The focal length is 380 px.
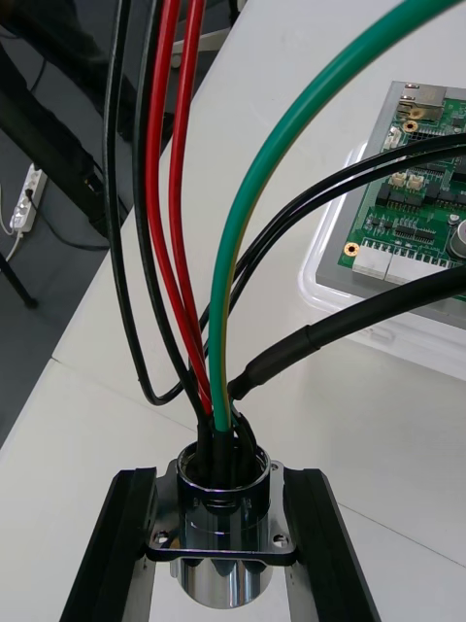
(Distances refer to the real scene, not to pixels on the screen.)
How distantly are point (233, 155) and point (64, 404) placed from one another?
34.5 centimetres

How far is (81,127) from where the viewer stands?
5.090 feet

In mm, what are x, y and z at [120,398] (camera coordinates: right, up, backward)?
(-112, -92, -392)

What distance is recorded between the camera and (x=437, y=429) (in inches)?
12.37

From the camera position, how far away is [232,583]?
9.4cm

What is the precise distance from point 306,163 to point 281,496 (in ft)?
1.322

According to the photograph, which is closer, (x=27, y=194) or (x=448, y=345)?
(x=448, y=345)

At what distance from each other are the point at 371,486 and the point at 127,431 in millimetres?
229

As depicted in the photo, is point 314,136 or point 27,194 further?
point 27,194

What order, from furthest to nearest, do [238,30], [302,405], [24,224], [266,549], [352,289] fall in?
[24,224] → [238,30] → [302,405] → [352,289] → [266,549]

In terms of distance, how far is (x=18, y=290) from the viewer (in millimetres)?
1316

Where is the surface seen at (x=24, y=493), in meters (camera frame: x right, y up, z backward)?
(-0.208, -0.187, -0.383)

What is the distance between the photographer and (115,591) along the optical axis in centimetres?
6.8

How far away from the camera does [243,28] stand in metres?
0.529

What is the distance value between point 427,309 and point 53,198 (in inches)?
63.35

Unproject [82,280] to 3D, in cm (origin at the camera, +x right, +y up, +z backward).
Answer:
(-52.3, 10.3, -134.8)

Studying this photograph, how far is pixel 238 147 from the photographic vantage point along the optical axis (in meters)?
0.463

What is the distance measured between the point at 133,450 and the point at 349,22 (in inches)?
22.63

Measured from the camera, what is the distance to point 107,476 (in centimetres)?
36.8

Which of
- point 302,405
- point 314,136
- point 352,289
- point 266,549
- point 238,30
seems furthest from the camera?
point 238,30

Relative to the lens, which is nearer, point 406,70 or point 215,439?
point 215,439

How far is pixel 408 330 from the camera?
24.1cm

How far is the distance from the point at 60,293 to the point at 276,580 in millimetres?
1256
